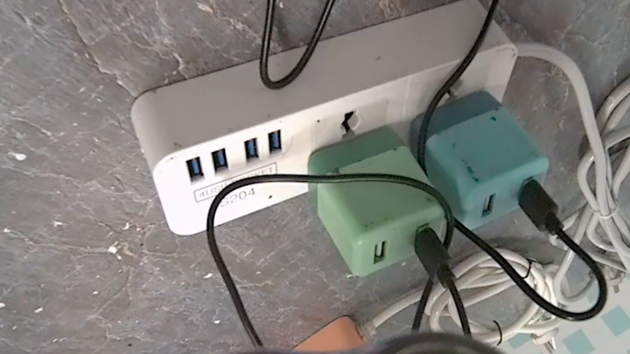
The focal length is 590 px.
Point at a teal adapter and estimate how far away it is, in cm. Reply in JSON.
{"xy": [486, 159], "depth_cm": 23.5}
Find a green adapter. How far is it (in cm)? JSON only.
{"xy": [374, 217], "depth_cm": 21.8}
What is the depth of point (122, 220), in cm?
26.0
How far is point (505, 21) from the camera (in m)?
0.28
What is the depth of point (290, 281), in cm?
37.0
